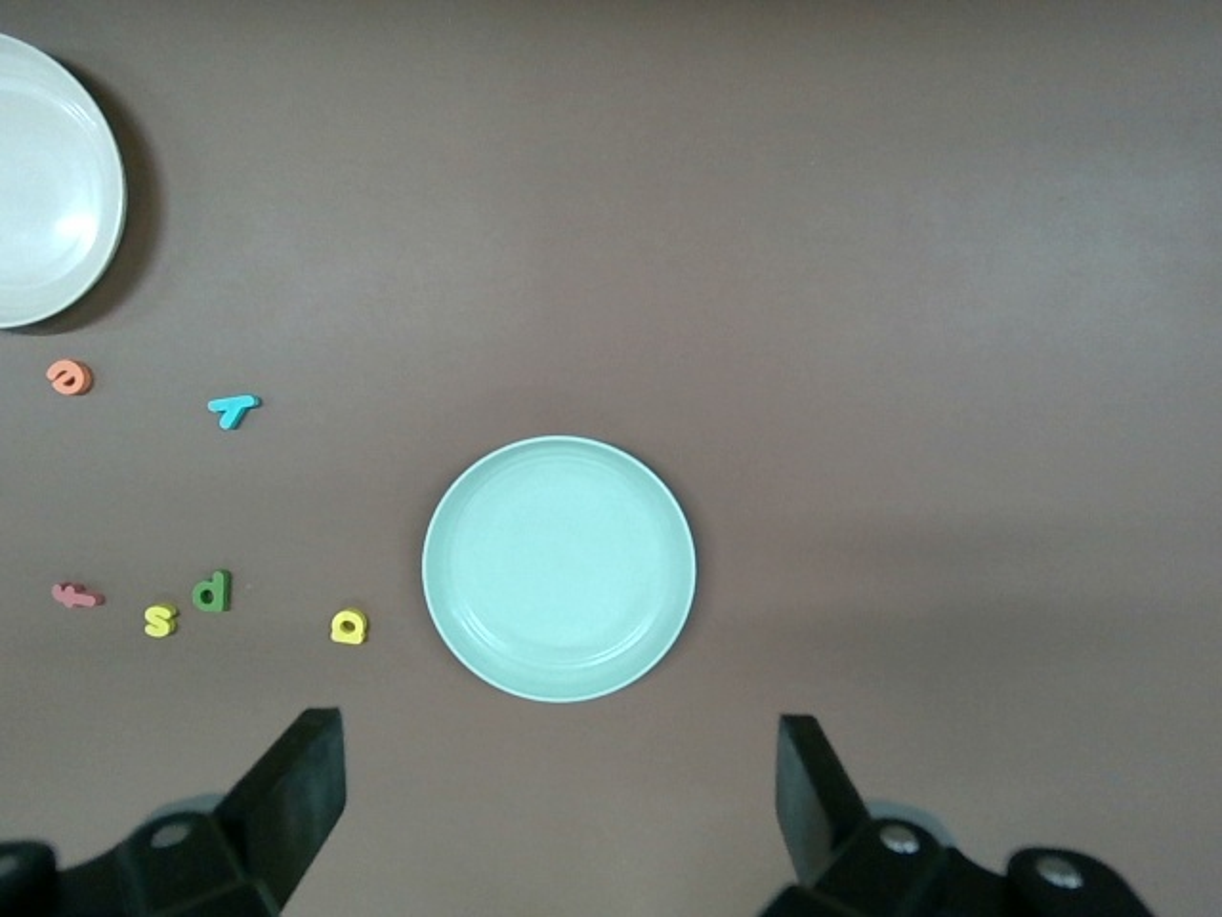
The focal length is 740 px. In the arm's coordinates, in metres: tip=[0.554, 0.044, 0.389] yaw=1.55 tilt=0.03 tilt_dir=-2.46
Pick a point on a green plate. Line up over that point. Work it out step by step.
Green plate: at (558, 570)
Spot straight below the gripper: (607, 494)
Gap right in the picture ~ -0.038 m
Gap up in the picture ~ -0.058 m
Picture right, in the arm's axes = (cos(yaw), sin(yaw)) = (cos(1.55), sin(1.55)) = (0.021, 1.000)
Picture up, in the arm's axes = (-sin(yaw), cos(yaw)) = (-1.000, 0.021)
Move = gap right * picture right + gap up * picture up = -0.038 * (0.021, 1.000) + (-0.058) * (-1.000, 0.021) = (0.057, -0.039) m
Goal = tip + move = (0.554, 0.044) + (0.057, -0.039) = (0.611, 0.005) m
Length of the move = sqrt(0.057**2 + (-0.039)**2) = 0.069 m
Already lined up (within 0.02 m)? 0.069 >= 0.02, so no
